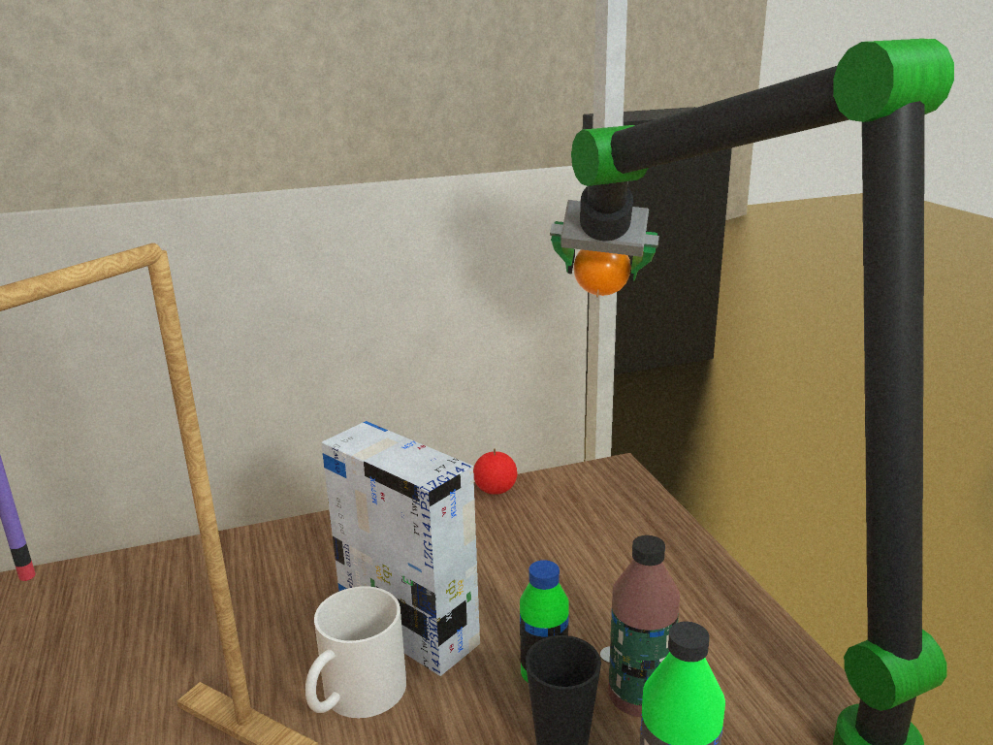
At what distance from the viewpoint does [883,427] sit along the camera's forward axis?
666 millimetres

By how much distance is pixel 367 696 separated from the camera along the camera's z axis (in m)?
0.822

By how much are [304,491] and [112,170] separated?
219.6 cm

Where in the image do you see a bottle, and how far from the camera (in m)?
(683, 694), 0.635 m

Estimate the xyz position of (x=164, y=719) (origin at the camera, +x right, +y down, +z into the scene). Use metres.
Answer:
(-0.330, 0.345, 0.837)

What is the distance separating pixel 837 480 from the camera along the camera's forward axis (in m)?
2.611

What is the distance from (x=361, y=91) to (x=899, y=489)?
3345 millimetres

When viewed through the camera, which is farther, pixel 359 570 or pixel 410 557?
pixel 359 570

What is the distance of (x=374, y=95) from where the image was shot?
3.667 metres

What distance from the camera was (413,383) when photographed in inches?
53.84

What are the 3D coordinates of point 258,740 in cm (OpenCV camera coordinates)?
(-22.5, 34.7, 79.4)

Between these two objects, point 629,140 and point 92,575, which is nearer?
point 629,140

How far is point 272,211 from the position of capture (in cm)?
119.6

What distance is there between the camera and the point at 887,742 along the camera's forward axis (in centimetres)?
73.8

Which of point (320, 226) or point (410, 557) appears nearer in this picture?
point (410, 557)

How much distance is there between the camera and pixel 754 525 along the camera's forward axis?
2.401 m

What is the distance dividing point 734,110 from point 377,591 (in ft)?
1.881

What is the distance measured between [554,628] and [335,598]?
22.5 centimetres
